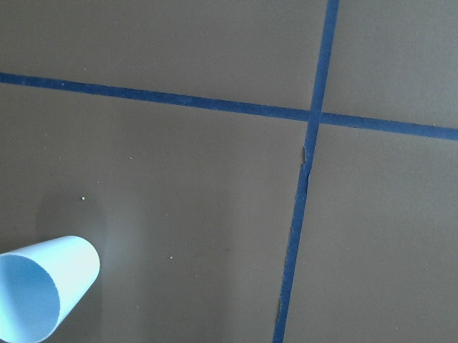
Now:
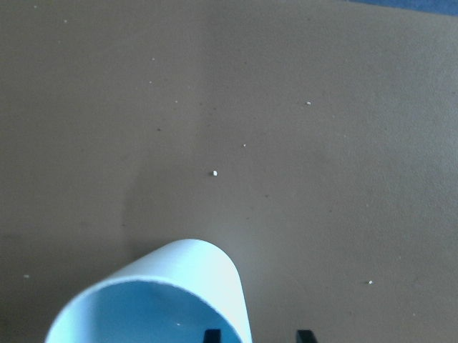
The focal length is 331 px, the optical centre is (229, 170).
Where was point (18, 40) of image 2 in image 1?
out of view
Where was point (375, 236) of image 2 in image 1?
[172, 231]
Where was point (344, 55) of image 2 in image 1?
[147, 131]
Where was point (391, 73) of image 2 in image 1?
[173, 141]
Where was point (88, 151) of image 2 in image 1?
[14, 186]
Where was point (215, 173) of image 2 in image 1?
[83, 198]
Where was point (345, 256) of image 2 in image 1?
[157, 243]
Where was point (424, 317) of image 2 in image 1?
[202, 276]
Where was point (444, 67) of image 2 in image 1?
[201, 137]
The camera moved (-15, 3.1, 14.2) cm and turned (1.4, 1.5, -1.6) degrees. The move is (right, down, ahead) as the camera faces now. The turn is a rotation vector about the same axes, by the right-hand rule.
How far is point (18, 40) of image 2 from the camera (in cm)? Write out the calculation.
In image 1: out of view, so can't triangulate
Estimated depth ≈ 19.5 cm
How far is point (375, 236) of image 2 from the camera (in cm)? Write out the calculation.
In image 1: (172, 231)
Lens distortion: small
With the camera's turn undone = (172, 231) rotated by (-1.4, -1.5, 1.6) degrees = (161, 238)
Parallax in x = 161 − 375 = -214 px
Pixels from centre = 161 − 229 = -68 px
Depth = (focal length × move right − pixels from centre × move ahead) ÷ parallax = (331 × (-15) − (-68) × 14.2) ÷ (-214) = (-4965 − (-965.6)) ÷ (-214) = -3999.4 ÷ (-214) = 18.7 cm
